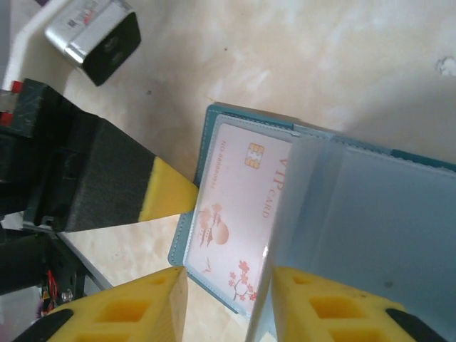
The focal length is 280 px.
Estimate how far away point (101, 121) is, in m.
0.135
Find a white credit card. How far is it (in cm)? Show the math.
Position in the image: (244, 172)
Edges: (216, 289), (255, 132)
Span in pixels = sqrt((255 - 216)^2 + (289 - 132)^2) = 162 px
Physical span: about 8.5 cm
Depth = focal length * physical span / span in pixels = 280 * 8.5 / 162 = 14.7 cm
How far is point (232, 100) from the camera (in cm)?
15.7
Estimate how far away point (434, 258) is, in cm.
9.3
